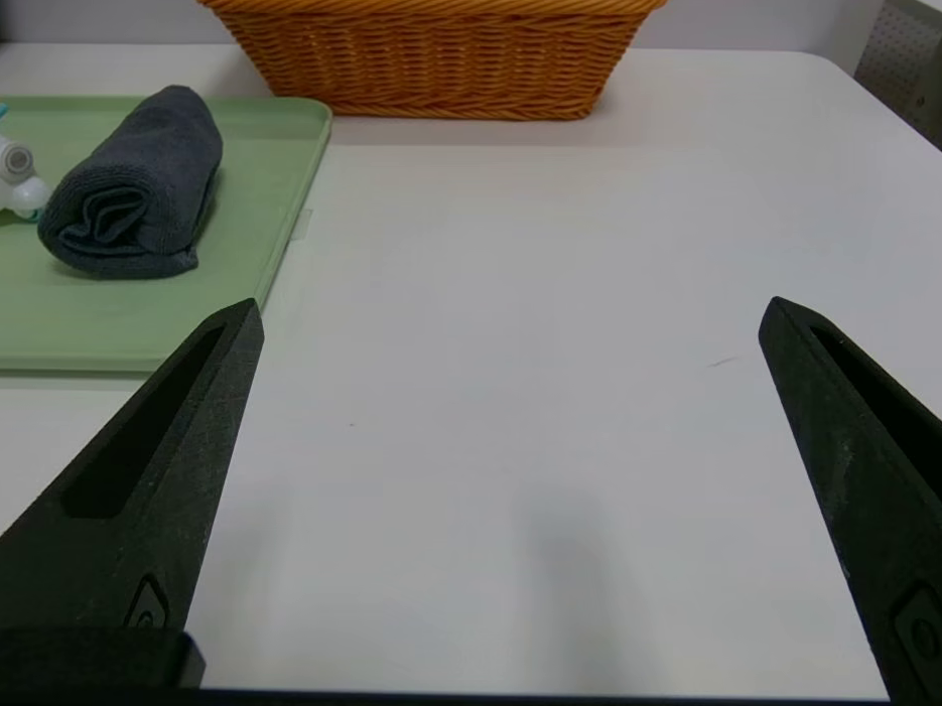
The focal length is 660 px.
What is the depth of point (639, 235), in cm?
34.5
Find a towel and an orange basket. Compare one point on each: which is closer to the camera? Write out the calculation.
Towel: pixel (122, 216), depth ≈ 29.8 cm
Orange basket: pixel (462, 49), depth ≈ 40.9 cm
Compare the depths: 29.8 < 40.9
Closer to the camera: towel
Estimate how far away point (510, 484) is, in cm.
22.6
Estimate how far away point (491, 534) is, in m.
0.212
